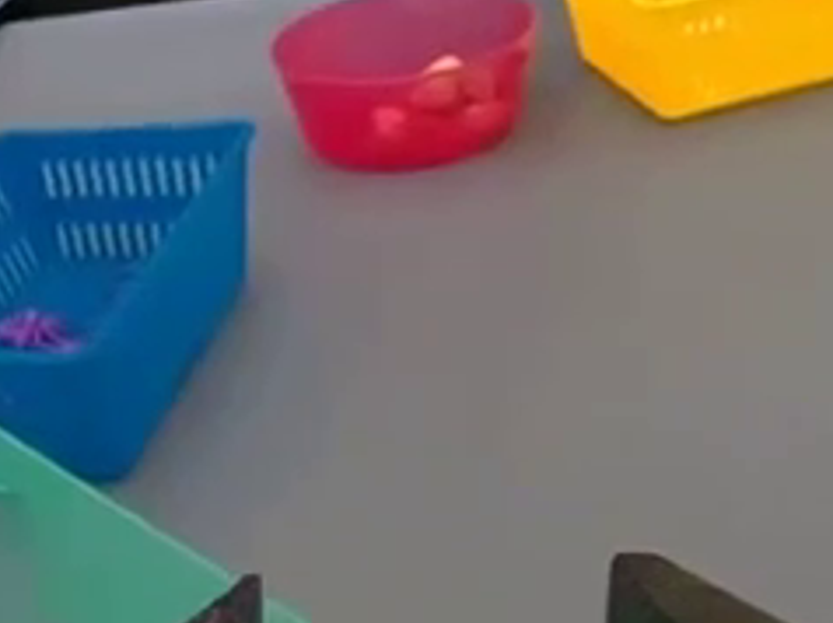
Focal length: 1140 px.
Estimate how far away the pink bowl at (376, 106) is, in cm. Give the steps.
True size: about 10.2 cm
Opposite edges: (281, 78), (523, 78)
Apparent size = 523 - 281 = 242 px
Distance = focal length * true size / apparent size = 1140 * 10.2 / 242 = 48.0 cm
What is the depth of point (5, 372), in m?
0.314
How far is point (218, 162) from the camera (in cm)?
42.1
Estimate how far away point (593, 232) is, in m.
0.419
